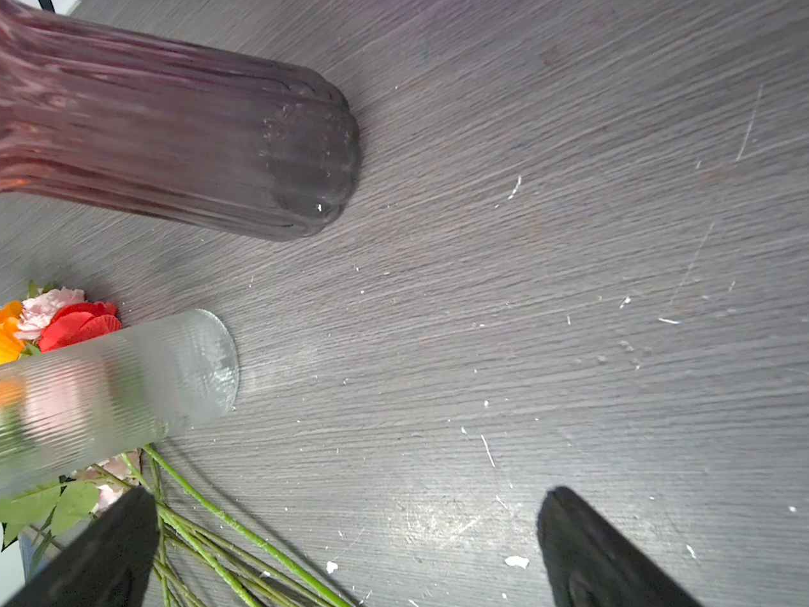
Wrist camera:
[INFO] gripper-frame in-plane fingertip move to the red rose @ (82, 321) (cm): left 25 and down 14
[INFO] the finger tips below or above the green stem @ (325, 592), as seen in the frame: above
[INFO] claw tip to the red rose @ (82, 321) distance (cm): 40
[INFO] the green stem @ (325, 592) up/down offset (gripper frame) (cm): down 24
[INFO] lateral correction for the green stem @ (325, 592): left
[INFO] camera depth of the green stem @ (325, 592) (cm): 30
